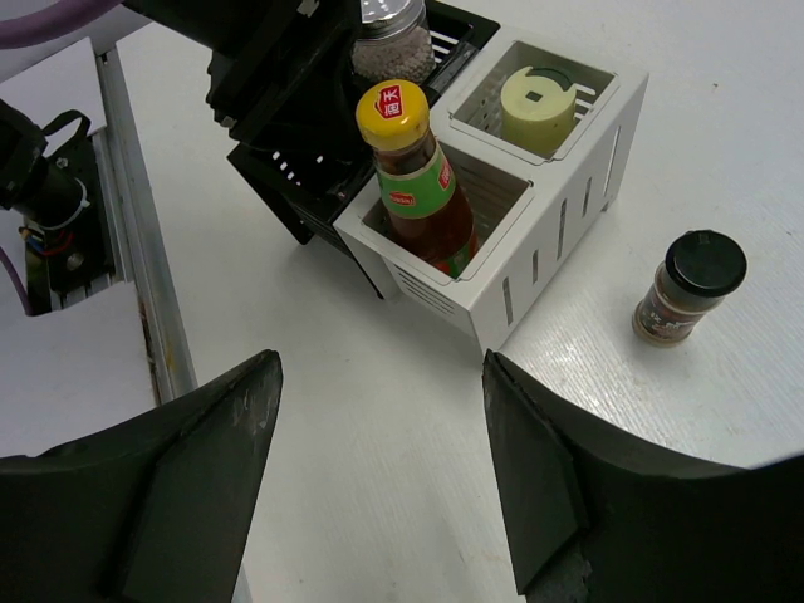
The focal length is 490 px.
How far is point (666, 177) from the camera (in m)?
0.409
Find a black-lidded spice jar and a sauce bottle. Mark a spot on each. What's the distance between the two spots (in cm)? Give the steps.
Black-lidded spice jar: pixel (705, 264), depth ≈ 27.2 cm
Sauce bottle: pixel (431, 219), depth ≈ 27.2 cm
Offset across the image ≈ 15.5 cm
Depth offset = 27.2 - 27.2 = 0.0 cm
Straight-line distance = √(offset across the image² + depth offset²) = √(15.5² + 0.0²) = 15.5 cm
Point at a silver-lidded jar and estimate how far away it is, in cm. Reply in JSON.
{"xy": [395, 44], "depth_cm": 32.0}
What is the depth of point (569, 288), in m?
0.394
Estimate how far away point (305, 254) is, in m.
0.465
